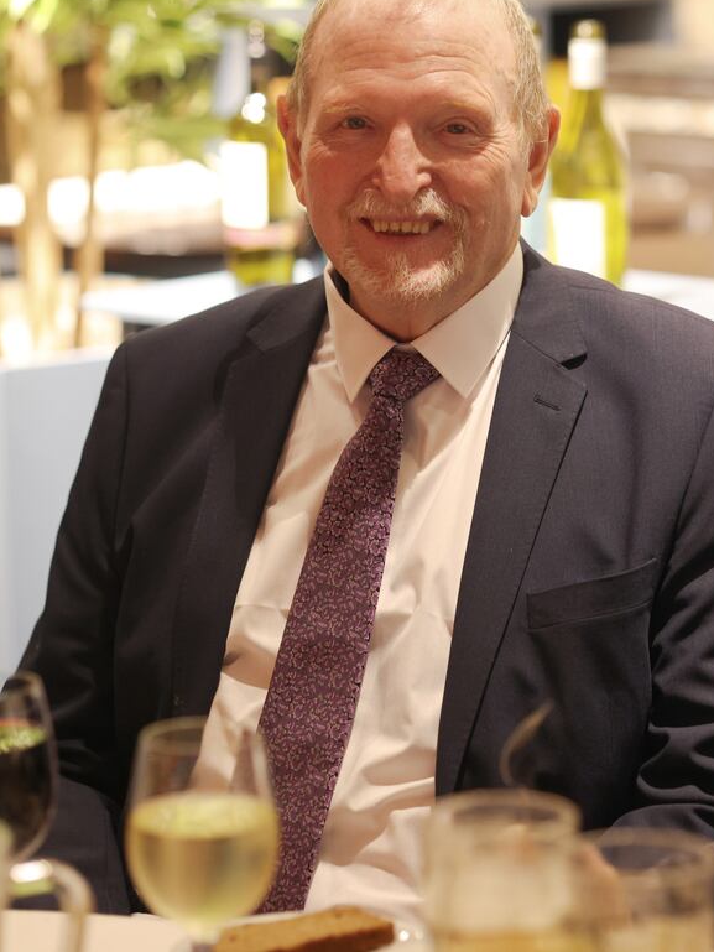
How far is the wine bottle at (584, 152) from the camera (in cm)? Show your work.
Edge pixels: (589, 19), (589, 273)
Actual span ≈ 23.0 cm
Span in pixels = 273 - 19 = 254 px
Focal length ≈ 2470 px
Depth = focal length · actual span / span in pixels = 2470 · 23.0 / 254 = 223.7 cm
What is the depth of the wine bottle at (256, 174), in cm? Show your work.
Edge pixels: (231, 30), (269, 285)
Actual span ≈ 24.8 cm
Span in pixels = √((269 - 231)² + (285 - 30)²) = 258 px
Depth = focal length · actual span / span in pixels = 2470 · 24.8 / 258 = 237.4 cm
